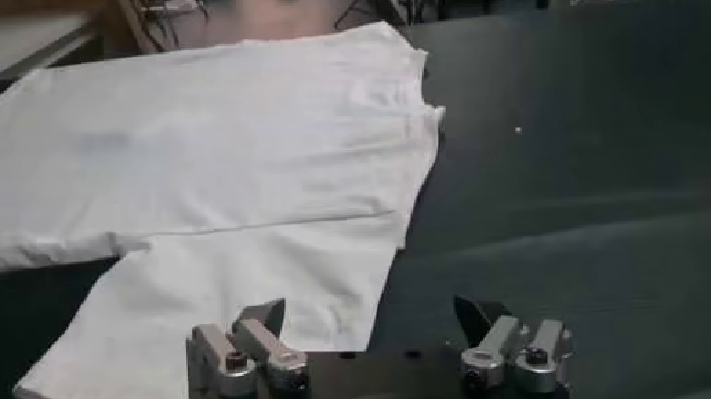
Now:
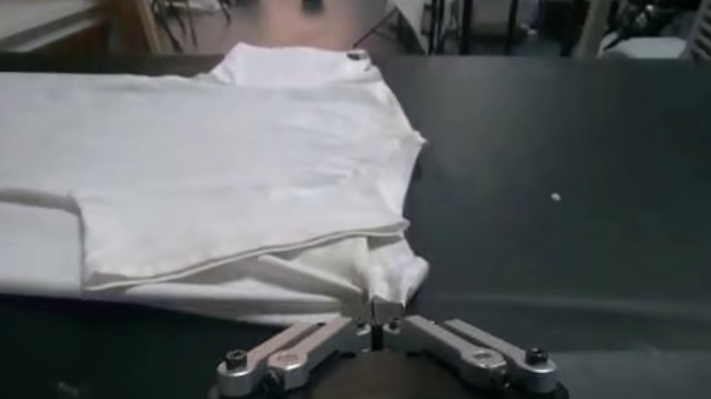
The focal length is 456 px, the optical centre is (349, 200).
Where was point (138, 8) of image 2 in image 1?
[127, 18]
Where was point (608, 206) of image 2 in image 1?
[563, 132]
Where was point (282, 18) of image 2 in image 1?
[259, 8]
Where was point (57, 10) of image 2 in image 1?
[53, 32]
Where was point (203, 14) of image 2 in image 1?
[181, 14]
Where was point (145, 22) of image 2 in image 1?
[135, 31]
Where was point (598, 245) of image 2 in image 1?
[555, 163]
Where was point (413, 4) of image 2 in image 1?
out of view
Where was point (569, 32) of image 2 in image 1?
out of view
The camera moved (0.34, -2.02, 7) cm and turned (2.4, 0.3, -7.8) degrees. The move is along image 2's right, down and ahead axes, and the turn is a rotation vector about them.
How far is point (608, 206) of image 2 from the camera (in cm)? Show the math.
In image 1: (563, 132)
Lens distortion: small
With the camera's turn undone = (563, 132) rotated by (-2.4, -0.3, 7.8) degrees = (565, 181)
Parallax in x = 565 − 608 = -43 px
Pixels from centre = 565 − 349 = 216 px
Depth = (focal length × move right − pixels from centre × move ahead) ÷ parallax = (456 × 0.34 − 216 × 7) ÷ (-43) = (155.04 − 1512) ÷ (-43) = -1356.96 ÷ (-43) = 31.6 cm
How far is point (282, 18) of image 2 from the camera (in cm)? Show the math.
In image 1: (259, 8)
Lens distortion: small
With the camera's turn undone = (259, 8) rotated by (-2.4, -0.3, 7.8) degrees = (283, 20)
Parallax in y = 20 − 18 = 2 px, too small to triangulate
Estimated depth ≈ 410.7 cm
